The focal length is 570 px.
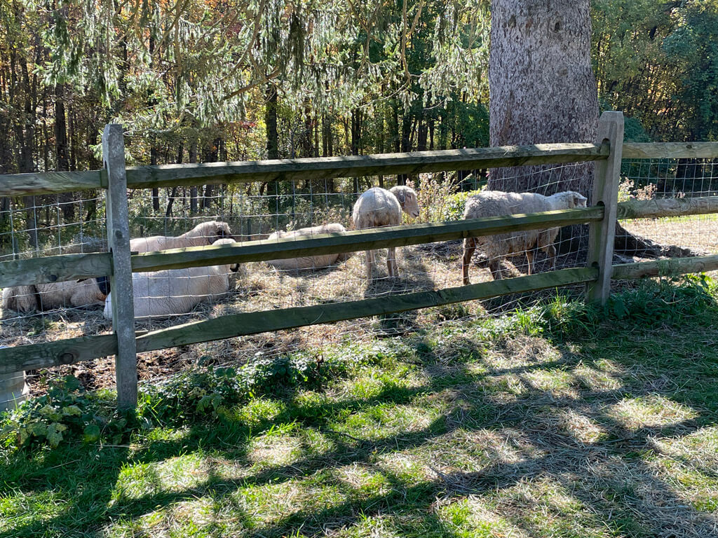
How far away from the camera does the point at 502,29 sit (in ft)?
23.0

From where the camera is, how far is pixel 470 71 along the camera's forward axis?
1102cm

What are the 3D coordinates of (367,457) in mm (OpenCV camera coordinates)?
(43, 1012, 3033)

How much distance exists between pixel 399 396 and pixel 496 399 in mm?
640

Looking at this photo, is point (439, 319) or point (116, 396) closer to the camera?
point (116, 396)

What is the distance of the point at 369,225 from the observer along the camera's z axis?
24.8 feet

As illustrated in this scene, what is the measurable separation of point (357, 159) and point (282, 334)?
2002 mm

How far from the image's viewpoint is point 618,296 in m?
5.16

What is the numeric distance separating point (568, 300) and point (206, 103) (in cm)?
697

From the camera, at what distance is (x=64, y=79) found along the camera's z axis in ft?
27.7

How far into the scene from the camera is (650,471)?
2.86m

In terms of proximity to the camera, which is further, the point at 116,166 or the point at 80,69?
the point at 80,69

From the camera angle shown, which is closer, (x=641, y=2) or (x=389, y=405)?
(x=389, y=405)

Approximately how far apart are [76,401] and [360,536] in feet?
6.67

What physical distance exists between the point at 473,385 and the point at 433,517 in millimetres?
1537

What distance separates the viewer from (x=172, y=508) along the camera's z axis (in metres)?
2.62

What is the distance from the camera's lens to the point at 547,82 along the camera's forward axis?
6.82m

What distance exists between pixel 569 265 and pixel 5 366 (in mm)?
5592

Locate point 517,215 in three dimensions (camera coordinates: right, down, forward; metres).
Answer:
(1.31, -0.44, 4.68)

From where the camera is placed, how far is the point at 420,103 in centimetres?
2648

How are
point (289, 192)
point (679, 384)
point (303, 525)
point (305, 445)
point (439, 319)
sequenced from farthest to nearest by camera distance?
point (289, 192) → point (439, 319) → point (679, 384) → point (305, 445) → point (303, 525)

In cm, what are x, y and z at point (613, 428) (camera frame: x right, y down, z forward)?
(149, 93, 332)

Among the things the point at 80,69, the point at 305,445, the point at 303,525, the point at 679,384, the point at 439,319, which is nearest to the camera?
the point at 303,525
